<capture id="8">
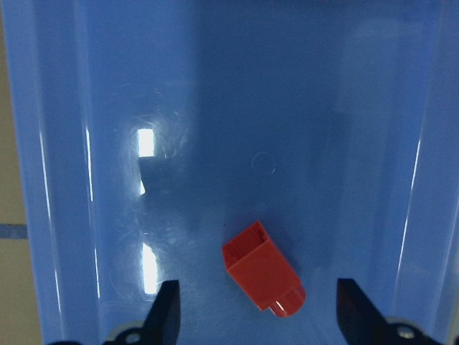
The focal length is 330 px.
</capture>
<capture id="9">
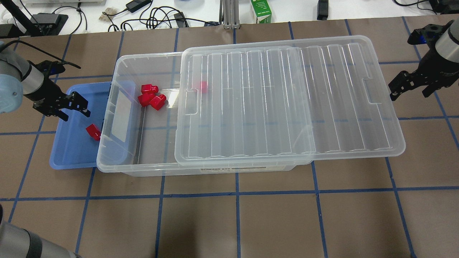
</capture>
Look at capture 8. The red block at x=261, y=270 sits 7.8 in from the camera.
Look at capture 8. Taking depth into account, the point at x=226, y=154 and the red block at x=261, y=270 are 2.9 in apart.
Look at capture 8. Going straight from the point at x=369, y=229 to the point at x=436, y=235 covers 1.7 in.
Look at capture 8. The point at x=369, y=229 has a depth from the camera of 9.2 in.
